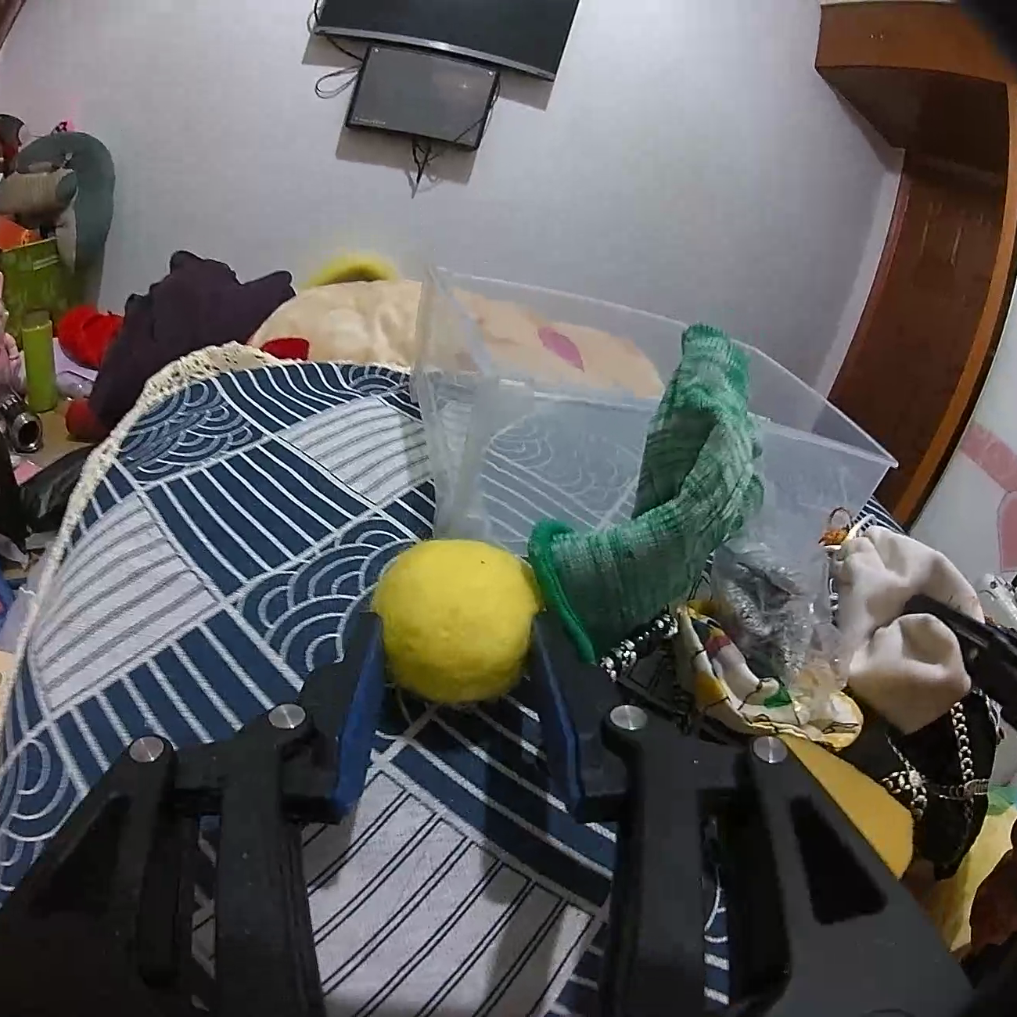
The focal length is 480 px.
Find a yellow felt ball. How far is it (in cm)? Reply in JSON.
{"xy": [454, 621], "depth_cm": 10.9}
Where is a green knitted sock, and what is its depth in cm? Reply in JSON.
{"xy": [685, 501], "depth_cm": 11.4}
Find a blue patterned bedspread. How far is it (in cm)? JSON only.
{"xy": [209, 548], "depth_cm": 16.0}
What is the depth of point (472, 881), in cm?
9.2
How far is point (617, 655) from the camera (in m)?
0.12
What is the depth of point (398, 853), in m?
0.10
